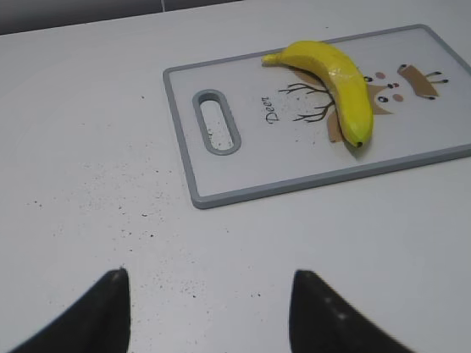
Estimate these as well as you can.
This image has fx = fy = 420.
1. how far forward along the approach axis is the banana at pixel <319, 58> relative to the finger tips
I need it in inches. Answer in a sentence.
The forward distance from the fingertips along the approach axis to the banana at pixel <319, 58> is 16 in.
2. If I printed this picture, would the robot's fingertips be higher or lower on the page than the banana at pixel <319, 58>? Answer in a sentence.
The robot's fingertips are lower in the picture.
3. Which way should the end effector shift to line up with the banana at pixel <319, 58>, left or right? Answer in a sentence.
The banana at pixel <319, 58> lies to the gripper's right.
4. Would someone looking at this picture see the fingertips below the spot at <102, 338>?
No.
